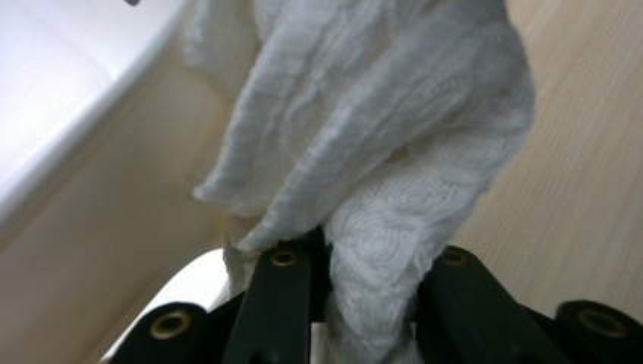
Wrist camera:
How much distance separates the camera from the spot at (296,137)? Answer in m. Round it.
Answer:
I'd estimate 0.07 m.
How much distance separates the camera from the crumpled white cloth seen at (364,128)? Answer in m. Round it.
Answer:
I'd estimate 0.06 m.
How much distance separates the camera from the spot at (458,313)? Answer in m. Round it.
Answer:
I'd estimate 0.06 m.
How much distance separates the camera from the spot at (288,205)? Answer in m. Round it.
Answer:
I'd estimate 0.07 m.
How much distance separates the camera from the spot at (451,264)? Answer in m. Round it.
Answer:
I'd estimate 0.07 m.
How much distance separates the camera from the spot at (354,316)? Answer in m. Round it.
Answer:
I'd estimate 0.07 m.
